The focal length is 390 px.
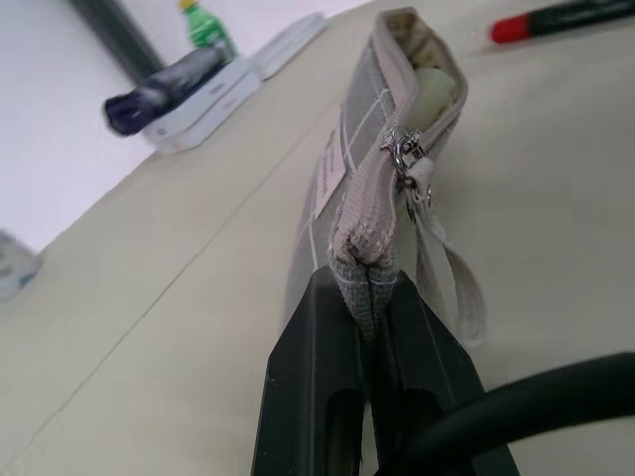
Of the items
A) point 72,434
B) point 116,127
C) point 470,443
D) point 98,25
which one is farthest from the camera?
point 98,25

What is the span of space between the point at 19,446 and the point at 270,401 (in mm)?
264

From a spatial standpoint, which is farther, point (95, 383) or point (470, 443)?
point (95, 383)

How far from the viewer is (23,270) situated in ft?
1.553

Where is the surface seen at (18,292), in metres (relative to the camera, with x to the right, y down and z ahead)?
(-0.360, 0.062, 0.467)

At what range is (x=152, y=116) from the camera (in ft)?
1.737

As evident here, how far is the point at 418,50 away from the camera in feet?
0.490

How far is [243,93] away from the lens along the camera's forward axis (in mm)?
590

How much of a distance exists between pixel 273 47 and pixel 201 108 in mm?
194

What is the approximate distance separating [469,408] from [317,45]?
0.665 metres

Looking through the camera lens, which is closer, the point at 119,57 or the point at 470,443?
the point at 470,443

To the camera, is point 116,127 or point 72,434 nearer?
point 72,434

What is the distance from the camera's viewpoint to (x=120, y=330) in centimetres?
27.8

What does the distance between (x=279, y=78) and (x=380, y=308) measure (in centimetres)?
58.2

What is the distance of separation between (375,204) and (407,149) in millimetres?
25

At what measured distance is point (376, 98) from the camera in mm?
133

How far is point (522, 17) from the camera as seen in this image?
0.287 metres

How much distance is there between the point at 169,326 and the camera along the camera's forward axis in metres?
0.250

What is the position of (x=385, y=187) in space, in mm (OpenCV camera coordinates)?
(14, -11, 80)

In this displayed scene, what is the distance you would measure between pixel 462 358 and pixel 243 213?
0.269m

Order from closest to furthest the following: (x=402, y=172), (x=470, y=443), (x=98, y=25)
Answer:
(x=470, y=443)
(x=402, y=172)
(x=98, y=25)

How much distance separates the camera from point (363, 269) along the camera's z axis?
7.0 cm

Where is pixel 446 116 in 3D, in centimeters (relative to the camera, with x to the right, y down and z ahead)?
(4.2, -4.0, 12.6)
